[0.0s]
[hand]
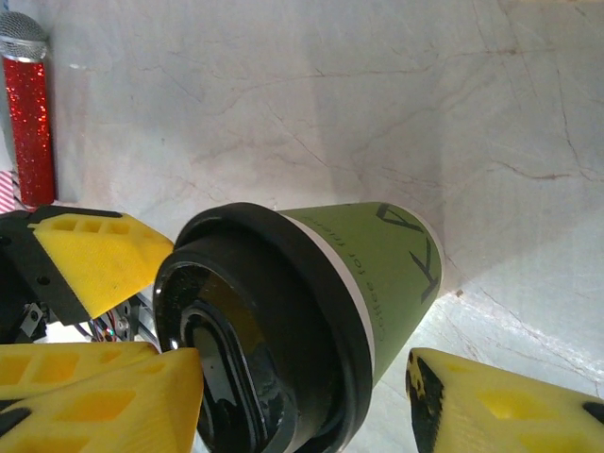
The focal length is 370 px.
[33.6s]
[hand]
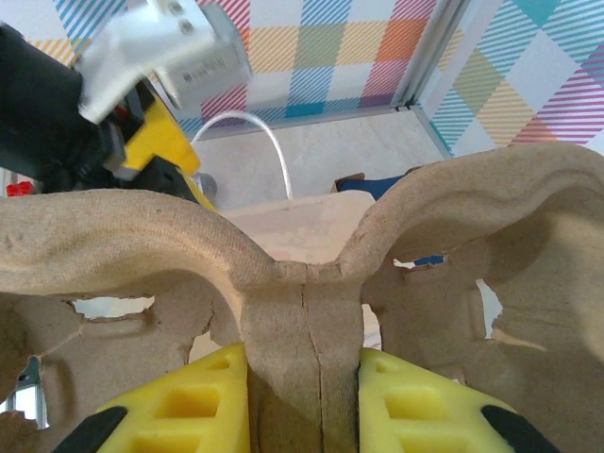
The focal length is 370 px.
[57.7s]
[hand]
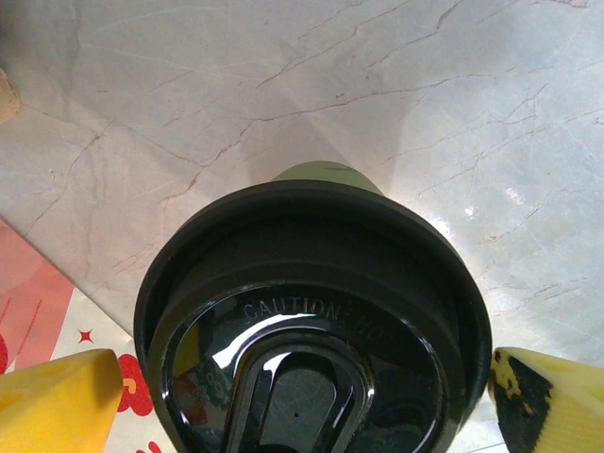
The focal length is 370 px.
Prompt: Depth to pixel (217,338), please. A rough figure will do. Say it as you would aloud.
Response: Eighty-two millimetres

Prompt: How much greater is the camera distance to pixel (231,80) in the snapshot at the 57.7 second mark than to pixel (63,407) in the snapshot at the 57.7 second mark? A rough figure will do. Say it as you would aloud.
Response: One hundred one millimetres

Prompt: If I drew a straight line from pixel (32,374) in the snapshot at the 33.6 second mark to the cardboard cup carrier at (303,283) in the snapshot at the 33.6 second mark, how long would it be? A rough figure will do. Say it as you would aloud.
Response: Four hundred ninety-one millimetres

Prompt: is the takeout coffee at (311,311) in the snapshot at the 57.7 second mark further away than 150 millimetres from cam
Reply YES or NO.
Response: NO

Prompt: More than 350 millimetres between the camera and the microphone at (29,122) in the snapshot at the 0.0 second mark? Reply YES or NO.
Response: YES

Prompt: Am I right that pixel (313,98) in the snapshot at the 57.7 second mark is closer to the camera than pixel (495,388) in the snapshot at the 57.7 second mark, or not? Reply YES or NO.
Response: NO

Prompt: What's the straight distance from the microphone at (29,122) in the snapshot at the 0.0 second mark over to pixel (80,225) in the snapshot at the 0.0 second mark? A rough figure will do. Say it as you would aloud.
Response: Three hundred seventy-eight millimetres

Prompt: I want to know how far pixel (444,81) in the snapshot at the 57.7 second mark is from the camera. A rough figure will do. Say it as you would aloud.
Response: One hundred sixty-five millimetres

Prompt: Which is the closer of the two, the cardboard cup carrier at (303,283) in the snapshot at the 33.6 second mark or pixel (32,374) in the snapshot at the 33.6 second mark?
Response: The cardboard cup carrier at (303,283) in the snapshot at the 33.6 second mark

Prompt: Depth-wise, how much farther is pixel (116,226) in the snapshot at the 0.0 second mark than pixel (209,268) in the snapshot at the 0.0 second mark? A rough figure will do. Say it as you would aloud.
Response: Eighty-three millimetres

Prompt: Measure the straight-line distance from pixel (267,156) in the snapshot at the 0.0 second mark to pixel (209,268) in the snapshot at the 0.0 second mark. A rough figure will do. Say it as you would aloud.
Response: One hundred fifty-nine millimetres

